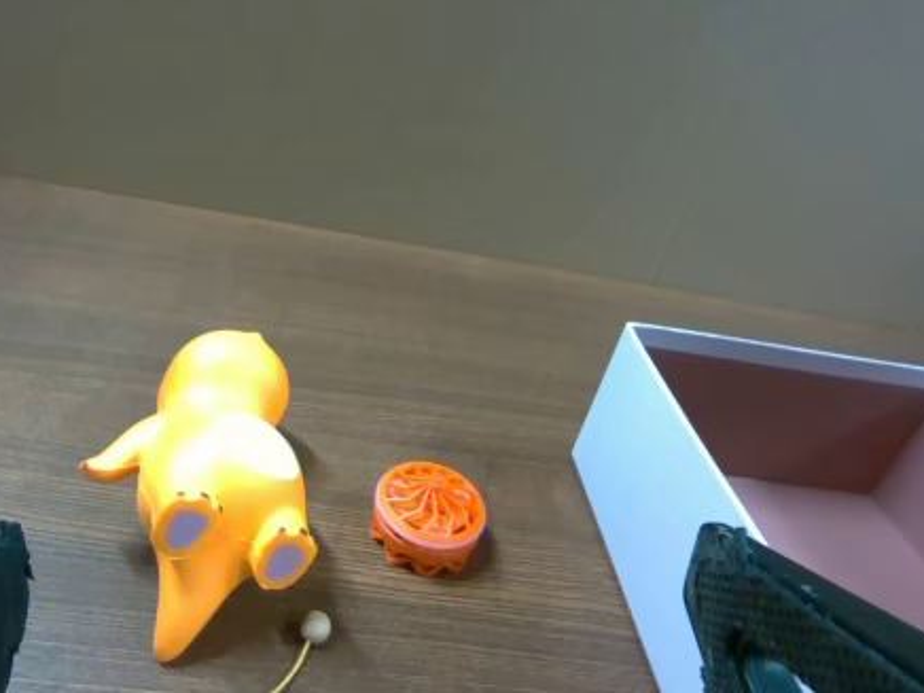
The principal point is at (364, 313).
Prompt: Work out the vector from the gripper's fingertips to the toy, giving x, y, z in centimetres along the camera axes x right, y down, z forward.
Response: (-4.8, 2.7, 14.8)

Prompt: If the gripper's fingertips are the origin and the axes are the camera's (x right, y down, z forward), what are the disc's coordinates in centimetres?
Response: (3.1, 5.8, 21.2)

